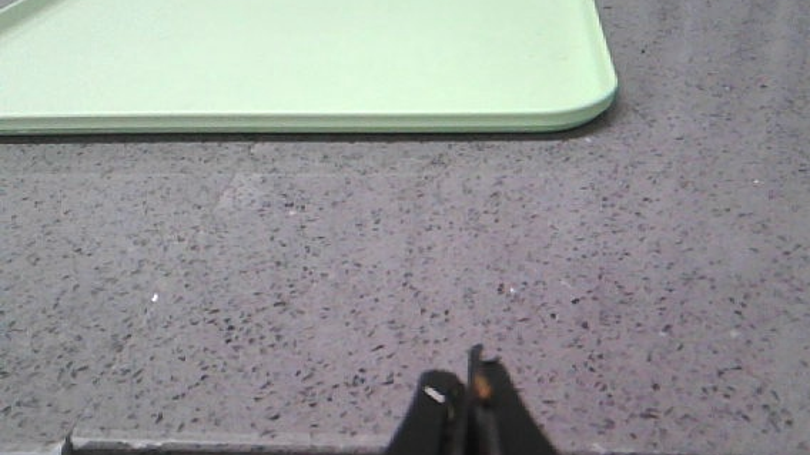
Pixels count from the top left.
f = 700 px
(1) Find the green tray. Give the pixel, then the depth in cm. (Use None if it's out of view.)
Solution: [301, 40], 41.0 cm
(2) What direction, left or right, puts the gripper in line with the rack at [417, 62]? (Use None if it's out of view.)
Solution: None
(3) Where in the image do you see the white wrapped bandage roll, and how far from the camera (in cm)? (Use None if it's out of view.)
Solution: None
